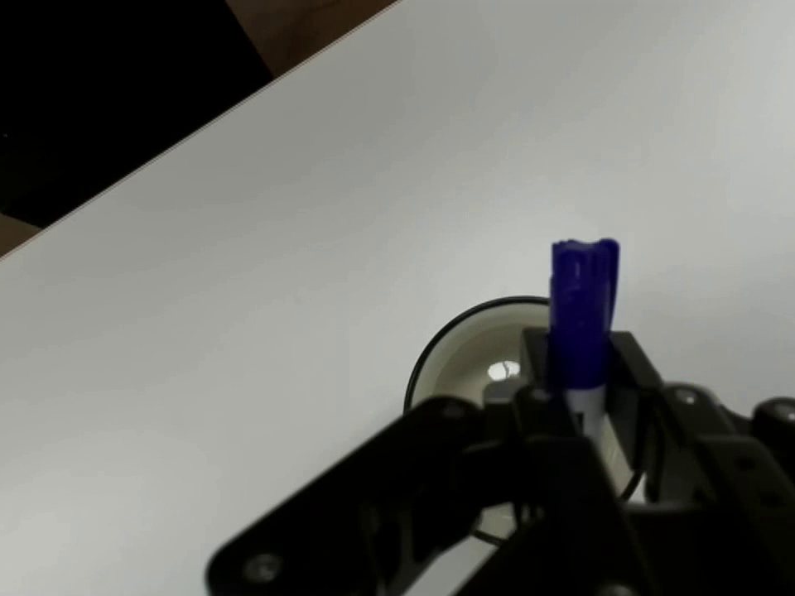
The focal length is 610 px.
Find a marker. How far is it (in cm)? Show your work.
Position in the image: (585, 274)
Edges: (549, 336), (608, 340)
Size in pixels = sqrt((608 - 549)^2 + (340 - 336)^2) = 59 px
Actual size ≈ 1.5 cm
Depth = focal length * actual size / size in pixels = 610 * 1.5 / 59 = 15.5 cm
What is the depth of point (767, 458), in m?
0.100
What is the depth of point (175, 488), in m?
0.317
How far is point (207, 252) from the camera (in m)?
0.338
